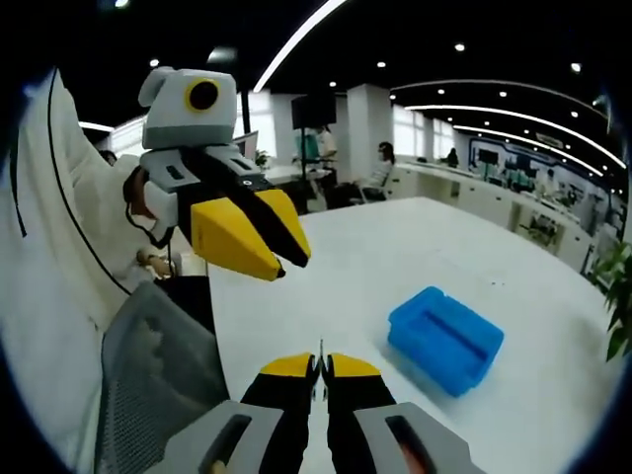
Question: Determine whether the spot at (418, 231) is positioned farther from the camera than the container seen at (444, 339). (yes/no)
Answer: yes

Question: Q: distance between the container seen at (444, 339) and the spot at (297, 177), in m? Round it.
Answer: Best guess: 2.09 m.

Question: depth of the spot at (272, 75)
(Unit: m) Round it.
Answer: It's 2.92 m away.

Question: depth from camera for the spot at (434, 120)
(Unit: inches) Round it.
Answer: It's about 178 in away.

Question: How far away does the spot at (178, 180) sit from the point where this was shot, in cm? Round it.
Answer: Roughly 9 cm.

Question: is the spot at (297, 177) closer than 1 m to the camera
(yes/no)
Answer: no

